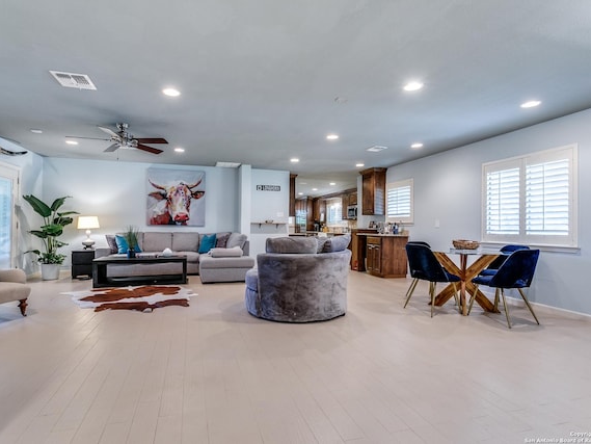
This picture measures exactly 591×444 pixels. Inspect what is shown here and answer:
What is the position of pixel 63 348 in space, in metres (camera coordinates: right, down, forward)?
(-2.02, 1.10, 2.76)

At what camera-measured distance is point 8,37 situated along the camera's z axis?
244cm

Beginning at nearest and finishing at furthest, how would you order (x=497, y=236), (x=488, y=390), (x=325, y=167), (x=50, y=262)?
1. (x=488, y=390)
2. (x=497, y=236)
3. (x=50, y=262)
4. (x=325, y=167)

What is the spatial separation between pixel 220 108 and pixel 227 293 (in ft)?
9.12

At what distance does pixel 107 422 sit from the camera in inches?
68.7

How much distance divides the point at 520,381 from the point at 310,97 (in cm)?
317

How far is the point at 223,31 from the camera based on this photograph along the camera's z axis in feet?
7.88

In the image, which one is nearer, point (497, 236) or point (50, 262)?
point (497, 236)

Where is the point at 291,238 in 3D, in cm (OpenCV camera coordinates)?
(-5, 19, 375)

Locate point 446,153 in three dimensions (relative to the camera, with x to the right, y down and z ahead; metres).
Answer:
(2.82, -1.29, 6.28)

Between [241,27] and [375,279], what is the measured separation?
220 inches

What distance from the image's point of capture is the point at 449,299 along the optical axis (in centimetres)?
491

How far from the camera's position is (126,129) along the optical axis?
4752 mm

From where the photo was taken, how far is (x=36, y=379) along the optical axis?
220cm

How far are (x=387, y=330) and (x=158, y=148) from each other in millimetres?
5108

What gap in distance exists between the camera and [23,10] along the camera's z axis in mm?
2135

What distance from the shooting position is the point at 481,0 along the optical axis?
2107 millimetres

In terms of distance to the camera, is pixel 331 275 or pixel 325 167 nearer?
pixel 331 275

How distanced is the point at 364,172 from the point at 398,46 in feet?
18.8

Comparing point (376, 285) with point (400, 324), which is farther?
point (376, 285)

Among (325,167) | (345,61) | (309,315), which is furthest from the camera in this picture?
(325,167)

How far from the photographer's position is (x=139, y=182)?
7543mm

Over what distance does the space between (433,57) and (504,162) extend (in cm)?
306
